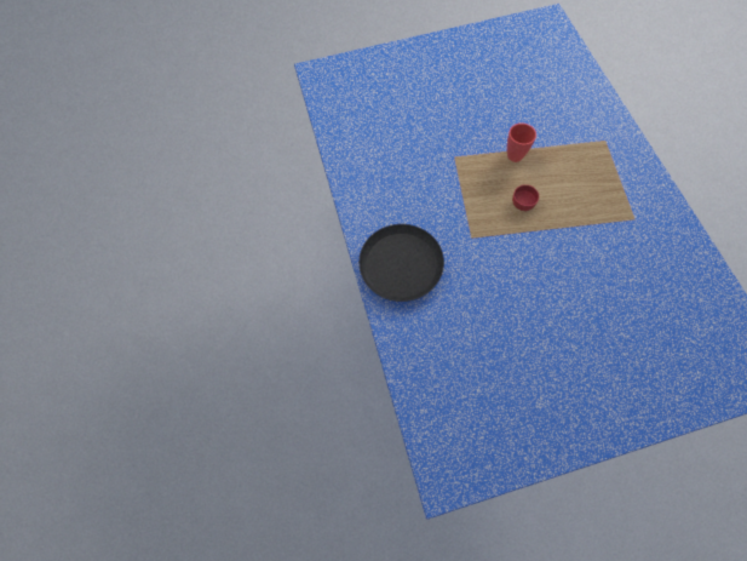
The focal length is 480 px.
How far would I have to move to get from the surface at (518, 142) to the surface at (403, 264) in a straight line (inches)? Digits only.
15

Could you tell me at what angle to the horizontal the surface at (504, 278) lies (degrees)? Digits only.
0

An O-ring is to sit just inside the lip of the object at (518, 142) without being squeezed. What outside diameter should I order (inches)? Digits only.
2

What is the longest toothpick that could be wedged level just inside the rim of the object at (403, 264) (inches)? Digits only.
7

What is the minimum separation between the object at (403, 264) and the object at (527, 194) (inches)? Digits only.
8

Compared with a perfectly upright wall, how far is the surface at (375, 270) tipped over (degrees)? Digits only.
90

